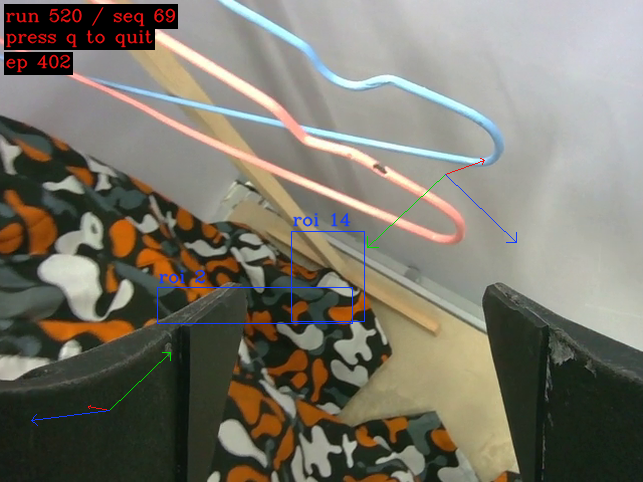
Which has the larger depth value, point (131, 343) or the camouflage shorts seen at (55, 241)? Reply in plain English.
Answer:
The camouflage shorts seen at (55, 241), it's more distant.
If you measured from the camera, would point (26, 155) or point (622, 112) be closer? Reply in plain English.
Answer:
Point (622, 112) is the nearer one.
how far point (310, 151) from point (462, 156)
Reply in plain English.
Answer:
About 197 millimetres.
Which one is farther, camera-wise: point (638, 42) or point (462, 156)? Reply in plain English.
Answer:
My answer is point (462, 156).
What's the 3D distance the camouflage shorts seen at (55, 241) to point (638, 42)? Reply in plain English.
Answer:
Roughly 327 millimetres in a straight line.
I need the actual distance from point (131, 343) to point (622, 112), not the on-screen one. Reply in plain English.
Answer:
Best guess: 227 millimetres.
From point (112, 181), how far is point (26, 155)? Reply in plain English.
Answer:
The distance is about 104 millimetres.
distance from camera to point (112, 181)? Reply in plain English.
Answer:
It's roughly 403 millimetres from the lens.
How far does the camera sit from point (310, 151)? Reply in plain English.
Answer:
I'd say 460 millimetres.
